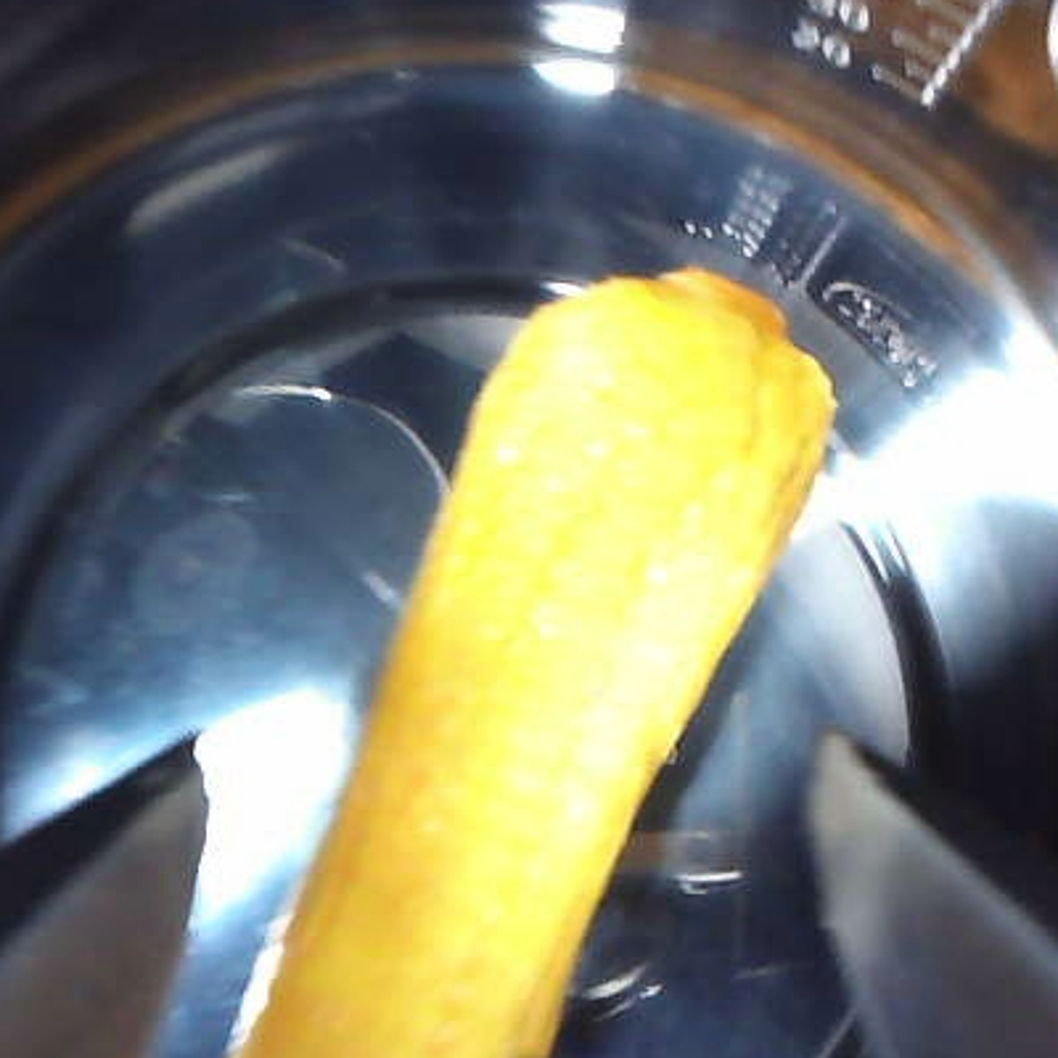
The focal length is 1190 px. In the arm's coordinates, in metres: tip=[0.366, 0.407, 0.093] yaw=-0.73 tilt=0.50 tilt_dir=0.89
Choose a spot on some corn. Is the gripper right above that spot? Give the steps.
Corn: at (538, 744)
Going straight down, the gripper lands at: (517, 761)
Error right in the picture ~ 0.002 m
Error up in the picture ~ 0.002 m
Picture right, in the arm's axes = (cos(yaw), sin(yaw)) = (cos(-0.73), sin(-0.73)) = (0.745, -0.667)
Picture up, in the arm's axes = (-sin(yaw), cos(yaw)) = (0.667, 0.745)
Move = error right * picture right + error up * picture up = 0.002 * (0.745, -0.667) + 0.002 * (0.667, 0.745) = (0.003, 0.000) m
Target = tip + move = (0.366, 0.407) + (0.003, 0.000) = (0.369, 0.407) m
Length of the move = sqrt(0.003**2 + 0.000**2) = 0.003 m
Lined up (within 0.02 m)? 0.003 < 0.02, so yes
